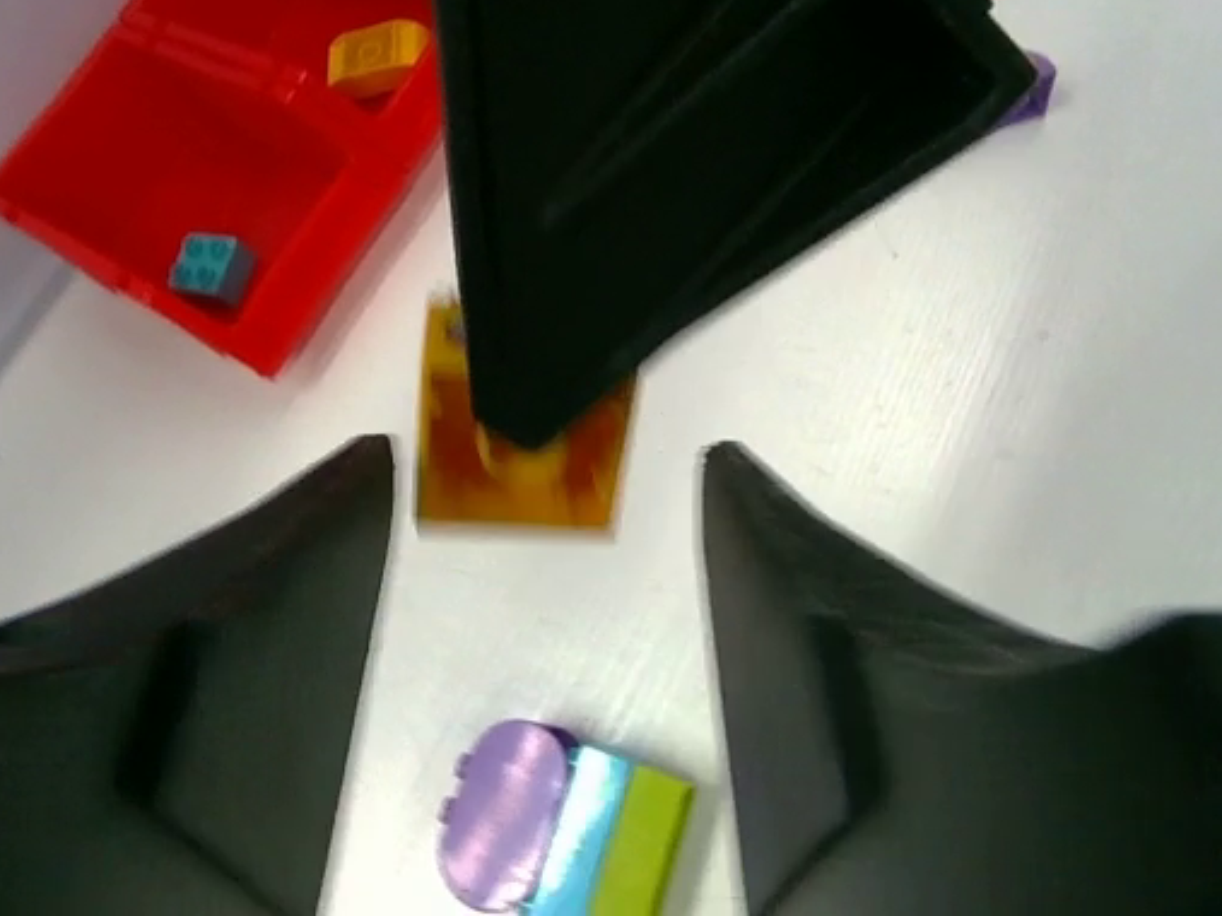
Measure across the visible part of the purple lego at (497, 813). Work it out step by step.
Physical size ≈ 3.9 cm
Edge pixels: (450, 797), (553, 832)
Size in pixels = sqrt((553 - 450)^2 + (832 - 797)^2) = 109 px
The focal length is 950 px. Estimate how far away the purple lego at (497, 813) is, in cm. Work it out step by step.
Distance = focal length * physical size / size in pixels = 950 * 3.9 / 109 = 34.0 cm
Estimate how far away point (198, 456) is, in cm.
46.1
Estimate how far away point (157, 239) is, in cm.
52.2
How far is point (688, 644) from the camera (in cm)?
36.4
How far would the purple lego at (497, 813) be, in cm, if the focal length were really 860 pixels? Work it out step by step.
Distance = focal length * physical size / size in pixels = 860 * 3.9 / 109 = 30.8 cm
